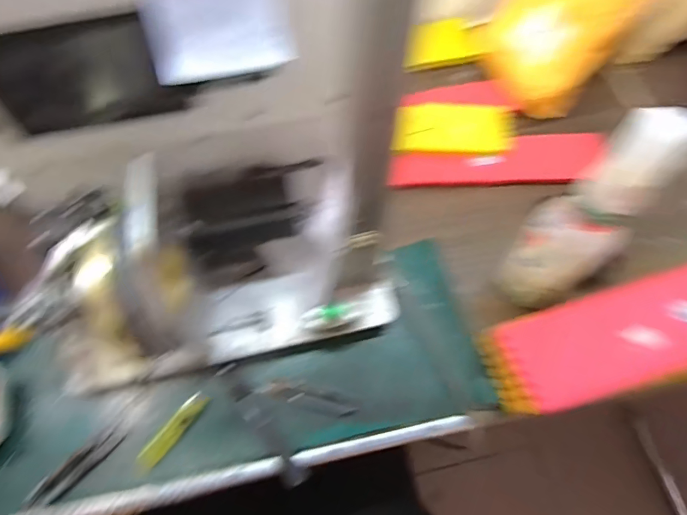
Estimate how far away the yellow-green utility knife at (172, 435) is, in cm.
44.3
